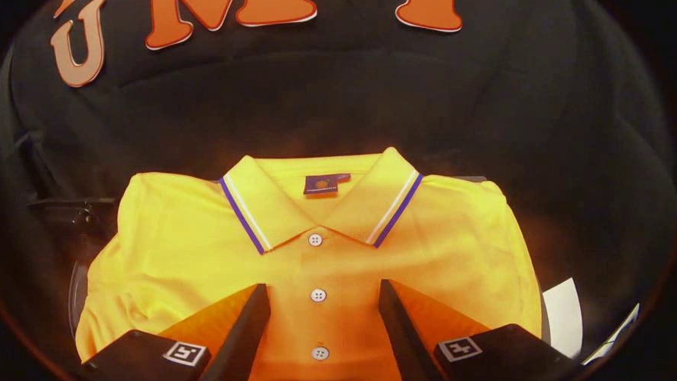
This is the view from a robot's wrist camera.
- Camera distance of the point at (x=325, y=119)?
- 56.8 cm
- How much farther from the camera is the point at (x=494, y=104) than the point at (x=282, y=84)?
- 7.9 cm
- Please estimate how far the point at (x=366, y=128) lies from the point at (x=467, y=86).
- 31.3 cm
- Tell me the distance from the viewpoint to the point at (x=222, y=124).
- 53.9 cm
